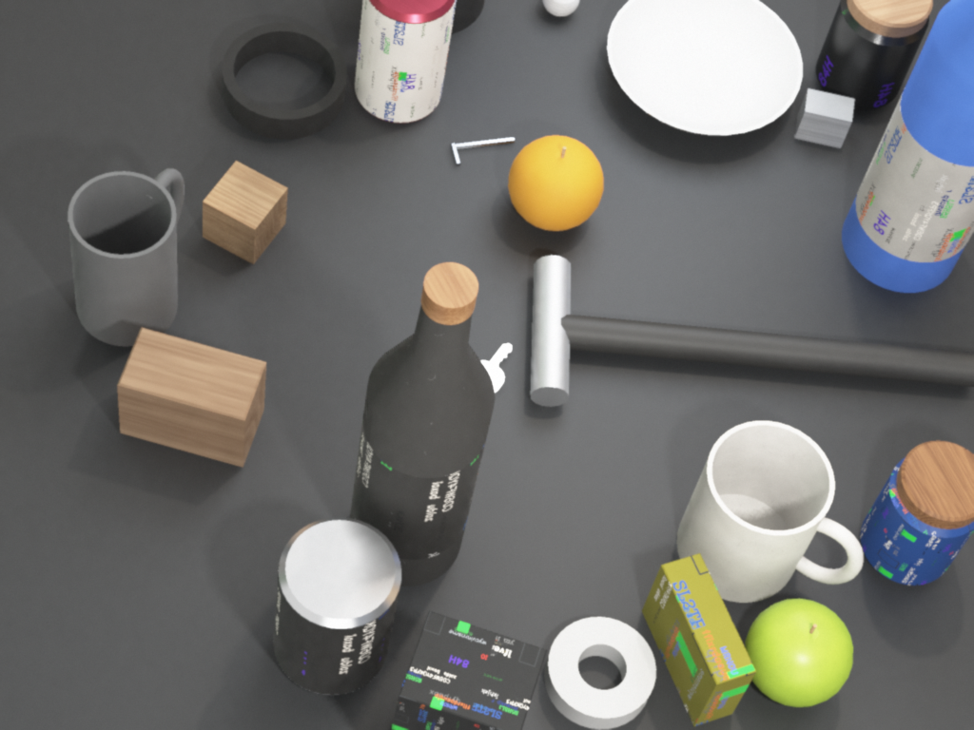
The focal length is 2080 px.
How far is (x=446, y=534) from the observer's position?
1.321m

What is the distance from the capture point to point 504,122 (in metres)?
1.583

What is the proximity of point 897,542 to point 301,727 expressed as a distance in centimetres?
40.8

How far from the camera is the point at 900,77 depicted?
1.602 metres

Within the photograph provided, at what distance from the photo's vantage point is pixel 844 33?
1575 millimetres

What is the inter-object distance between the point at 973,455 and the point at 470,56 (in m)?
0.512

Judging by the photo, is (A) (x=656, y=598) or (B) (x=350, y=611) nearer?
(B) (x=350, y=611)

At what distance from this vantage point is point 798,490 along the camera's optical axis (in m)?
1.388

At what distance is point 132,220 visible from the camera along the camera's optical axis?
142.9 cm

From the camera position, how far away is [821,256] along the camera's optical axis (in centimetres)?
155.2

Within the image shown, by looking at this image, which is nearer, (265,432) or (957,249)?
(265,432)

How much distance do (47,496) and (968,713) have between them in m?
0.623

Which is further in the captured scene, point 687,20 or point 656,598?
point 687,20

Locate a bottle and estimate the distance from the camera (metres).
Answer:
[426,431], 1.205 metres

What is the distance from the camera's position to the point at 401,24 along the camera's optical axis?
147.1cm

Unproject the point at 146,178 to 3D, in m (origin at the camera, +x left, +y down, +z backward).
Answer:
(0.226, -0.124, -1.385)

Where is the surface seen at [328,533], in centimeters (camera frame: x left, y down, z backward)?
(9.6, 10.2, -126.1)

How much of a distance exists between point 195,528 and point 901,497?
0.462 meters
